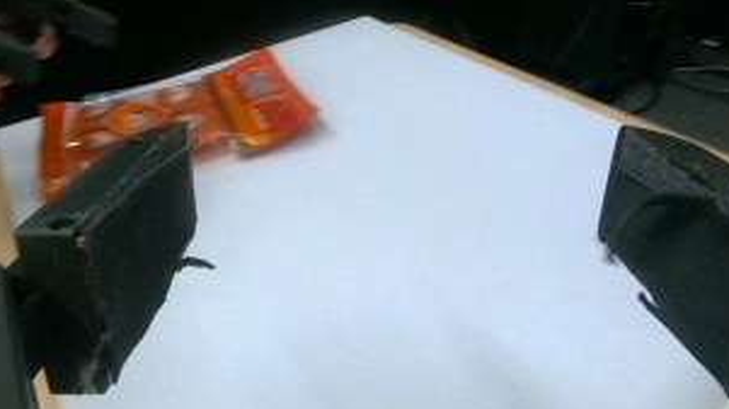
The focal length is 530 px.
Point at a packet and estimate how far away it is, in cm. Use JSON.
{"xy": [245, 110], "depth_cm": 54.3}
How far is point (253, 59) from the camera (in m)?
0.644
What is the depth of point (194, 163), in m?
0.488
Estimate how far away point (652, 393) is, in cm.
27.7
